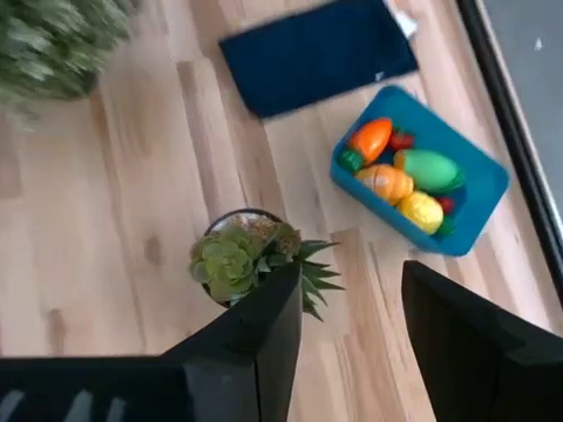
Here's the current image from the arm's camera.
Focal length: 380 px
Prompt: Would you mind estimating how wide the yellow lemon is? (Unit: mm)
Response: 51 millimeters.

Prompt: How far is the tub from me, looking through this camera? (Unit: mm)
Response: 469 millimeters.

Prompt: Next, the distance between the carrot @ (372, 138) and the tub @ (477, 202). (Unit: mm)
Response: 153 millimeters.

